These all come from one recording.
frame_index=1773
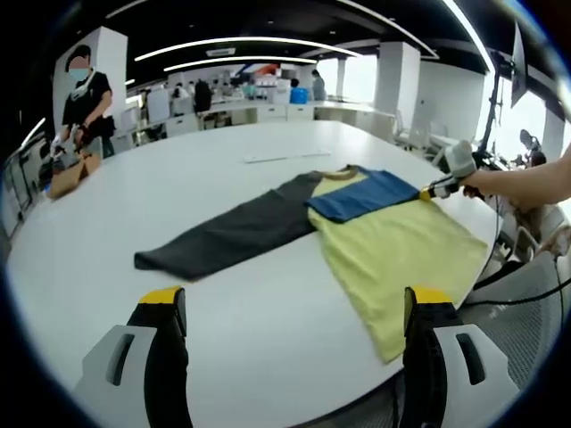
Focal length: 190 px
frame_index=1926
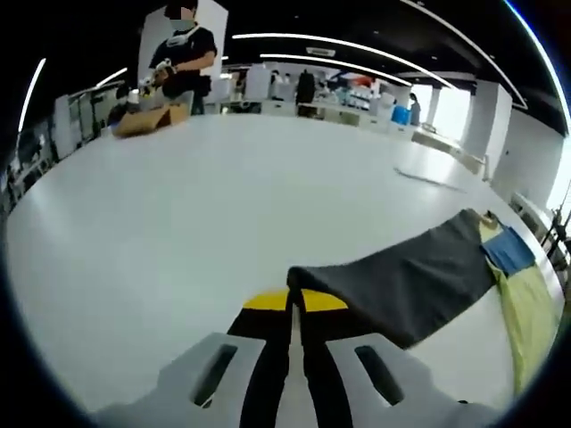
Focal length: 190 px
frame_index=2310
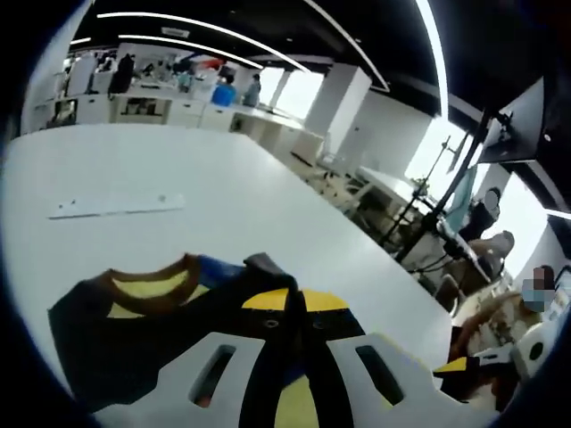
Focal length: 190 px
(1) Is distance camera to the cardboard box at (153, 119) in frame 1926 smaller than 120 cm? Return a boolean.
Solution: true
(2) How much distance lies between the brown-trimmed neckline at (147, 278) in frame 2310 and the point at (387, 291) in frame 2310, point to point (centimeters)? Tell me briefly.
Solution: Somewhere around 41.9 cm.
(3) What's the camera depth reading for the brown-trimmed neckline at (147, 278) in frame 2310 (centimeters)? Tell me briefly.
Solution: It's about 16.6 cm away.
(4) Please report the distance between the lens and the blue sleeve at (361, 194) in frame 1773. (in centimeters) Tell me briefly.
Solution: About 38.4 cm.
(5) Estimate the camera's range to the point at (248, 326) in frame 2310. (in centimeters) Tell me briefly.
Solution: Approximately 7.4 cm.
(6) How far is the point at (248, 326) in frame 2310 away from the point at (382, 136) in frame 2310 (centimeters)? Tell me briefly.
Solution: About 460.4 cm.
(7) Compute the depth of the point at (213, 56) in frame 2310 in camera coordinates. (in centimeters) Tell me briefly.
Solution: It's roughly 406.0 cm from the lens.
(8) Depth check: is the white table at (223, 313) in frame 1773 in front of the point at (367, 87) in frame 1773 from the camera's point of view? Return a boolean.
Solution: true
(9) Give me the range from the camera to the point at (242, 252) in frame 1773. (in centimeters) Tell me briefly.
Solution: Depth: 26.2 cm.
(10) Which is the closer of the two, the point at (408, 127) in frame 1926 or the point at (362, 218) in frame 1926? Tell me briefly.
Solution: That would be the point at (362, 218) in frame 1926.
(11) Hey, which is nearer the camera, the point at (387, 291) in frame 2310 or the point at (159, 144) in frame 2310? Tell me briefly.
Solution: The nearer one is the point at (387, 291) in frame 2310.
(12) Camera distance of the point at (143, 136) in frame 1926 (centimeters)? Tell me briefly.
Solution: Maybe 53.9 cm.
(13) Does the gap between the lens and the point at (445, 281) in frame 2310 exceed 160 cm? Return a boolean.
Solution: false
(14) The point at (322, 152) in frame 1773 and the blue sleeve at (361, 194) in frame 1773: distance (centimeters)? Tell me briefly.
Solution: About 30.0 cm, straight-line.
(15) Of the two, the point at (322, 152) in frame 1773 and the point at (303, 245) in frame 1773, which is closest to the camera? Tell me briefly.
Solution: The point at (303, 245) in frame 1773.
